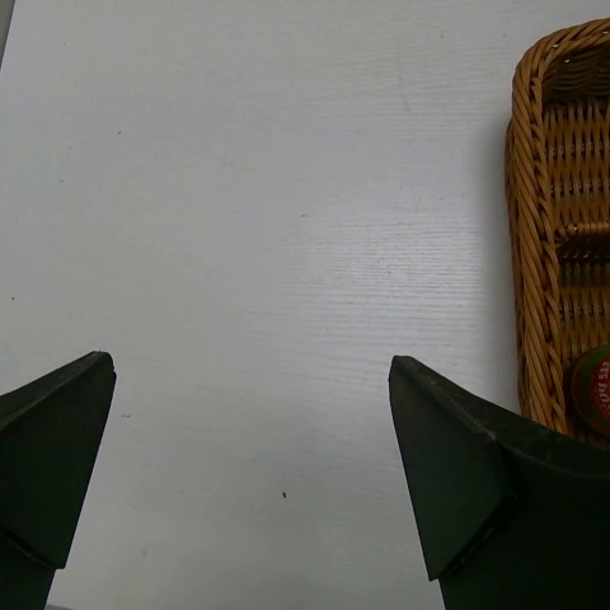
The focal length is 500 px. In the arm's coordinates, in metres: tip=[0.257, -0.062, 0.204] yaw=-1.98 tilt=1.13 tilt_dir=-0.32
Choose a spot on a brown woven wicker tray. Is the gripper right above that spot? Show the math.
Brown woven wicker tray: at (594, 170)
Spot straight below the gripper: (315, 401)
Gap right in the image ≈ 0.184 m
Gap up in the image ≈ 0.143 m
Image right, in the arm's axes = (cos(yaw), sin(yaw)) = (cos(-1.98), sin(-1.98)) = (-0.398, -0.917)
Image up, in the arm's axes = (-sin(yaw), cos(yaw)) = (0.917, -0.398)
Move = gap right * image right + gap up * image up = 0.184 * (-0.398, -0.917) + 0.143 * (0.917, -0.398) = (0.058, -0.226) m
New position = tip + move = (0.257, -0.062) + (0.058, -0.226) = (0.315, -0.288) m
Length of the move = sqrt(0.058^2 + (-0.226)^2) = 0.233 m
Lined up (within 0.02 m)? 0.233 >= 0.02, so no
